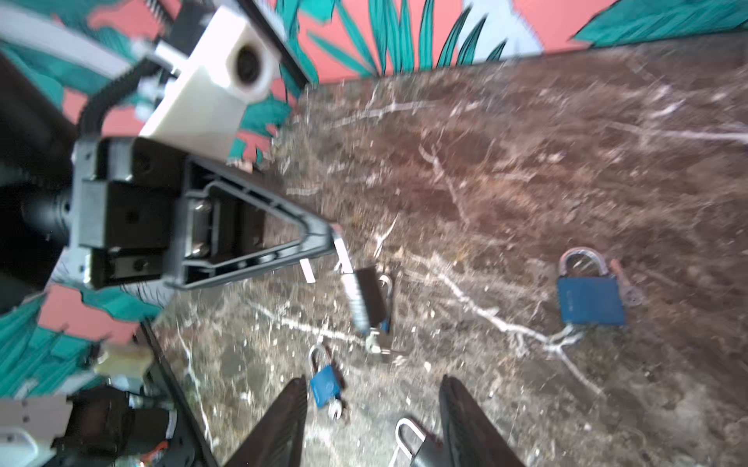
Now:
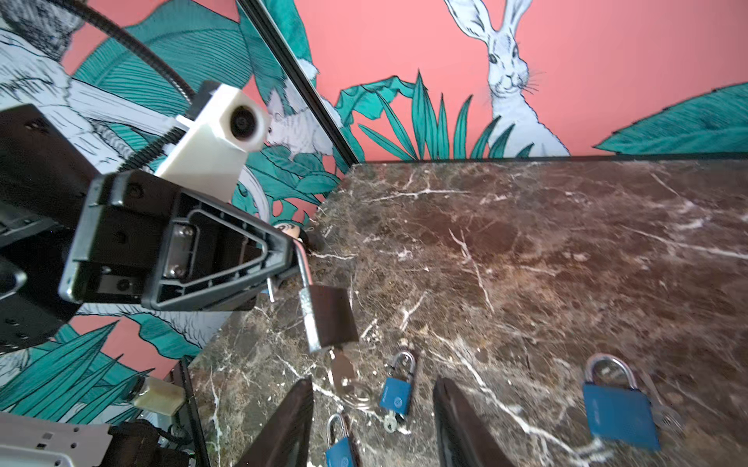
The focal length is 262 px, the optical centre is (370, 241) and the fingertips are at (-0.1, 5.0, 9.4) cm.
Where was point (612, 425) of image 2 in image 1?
[583, 311]
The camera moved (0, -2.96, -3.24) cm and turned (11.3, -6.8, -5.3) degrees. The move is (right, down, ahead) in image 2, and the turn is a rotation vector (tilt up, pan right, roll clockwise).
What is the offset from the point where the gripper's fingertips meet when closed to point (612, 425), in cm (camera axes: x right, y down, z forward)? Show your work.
Match in image 1: (583, 311)
Lens distortion: small
Without the rotation = (583, 311) rotated by (-11.3, 6.8, 5.3) degrees = (653, 409)
Shift in x = 653 - 612 = 41 px
Pixels from centre = 653 - 370 = 283 px
Depth = (focal length × move right - pixels from centre × move ahead) / shift = (262 × 0 - 283 × (-3.24)) / 41 = (0 - (-916.92)) / 41 = 916.92 / 41 = 22.4 cm
Right of the camera ≈ 20.8 cm
Down from the camera ≈ 14.7 cm
From the fingertips = (right, down, depth) - fingertips = (20.8, 14.7, 22.4) - (-0.1, 5.0, 9.4) = (20.9, 9.7, 13.0) cm
Between the fingers? no
